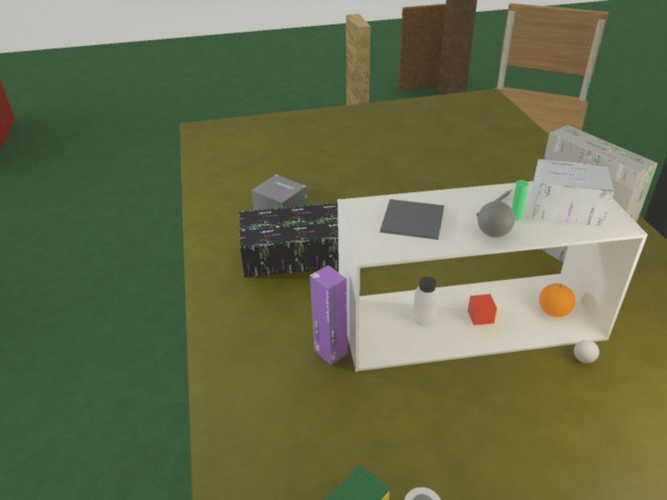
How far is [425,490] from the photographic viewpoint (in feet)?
2.734

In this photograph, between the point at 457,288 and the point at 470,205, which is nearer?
the point at 470,205

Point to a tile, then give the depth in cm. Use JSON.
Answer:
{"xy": [413, 219], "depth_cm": 97.1}

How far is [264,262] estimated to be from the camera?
1219 millimetres

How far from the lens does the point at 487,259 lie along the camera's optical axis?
1.269 metres

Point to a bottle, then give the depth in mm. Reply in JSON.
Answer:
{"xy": [425, 302], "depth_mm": 1072}

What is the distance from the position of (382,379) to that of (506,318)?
0.913 feet

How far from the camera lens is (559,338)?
107.7 centimetres

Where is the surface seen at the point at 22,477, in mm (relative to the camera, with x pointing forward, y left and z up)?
(1795, 936, -686)

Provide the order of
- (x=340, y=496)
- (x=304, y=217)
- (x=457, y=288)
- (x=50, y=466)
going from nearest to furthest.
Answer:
(x=340, y=496) → (x=457, y=288) → (x=304, y=217) → (x=50, y=466)

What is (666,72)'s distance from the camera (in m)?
4.229

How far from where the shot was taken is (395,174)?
155.7cm

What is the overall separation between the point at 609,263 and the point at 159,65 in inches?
164.01

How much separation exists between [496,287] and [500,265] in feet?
0.267

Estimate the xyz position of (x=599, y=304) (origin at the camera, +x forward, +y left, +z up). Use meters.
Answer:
(1.084, -0.484, -0.099)

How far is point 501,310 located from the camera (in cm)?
113.8

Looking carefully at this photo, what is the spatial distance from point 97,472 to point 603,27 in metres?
2.605

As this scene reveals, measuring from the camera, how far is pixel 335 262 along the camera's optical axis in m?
1.246

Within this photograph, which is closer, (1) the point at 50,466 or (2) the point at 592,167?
(2) the point at 592,167
